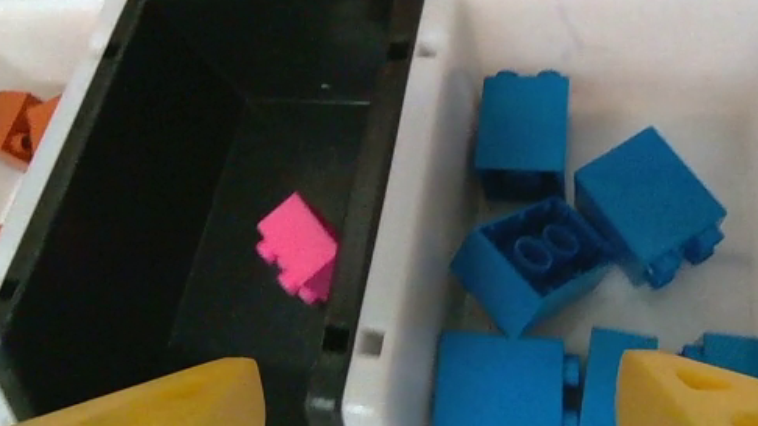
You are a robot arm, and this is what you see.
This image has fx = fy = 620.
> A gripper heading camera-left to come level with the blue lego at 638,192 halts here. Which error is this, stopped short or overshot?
Overshot
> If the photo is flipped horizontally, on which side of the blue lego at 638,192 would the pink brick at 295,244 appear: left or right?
Right
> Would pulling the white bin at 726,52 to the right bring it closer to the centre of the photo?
No
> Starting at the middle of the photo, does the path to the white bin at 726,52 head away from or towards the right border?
Towards
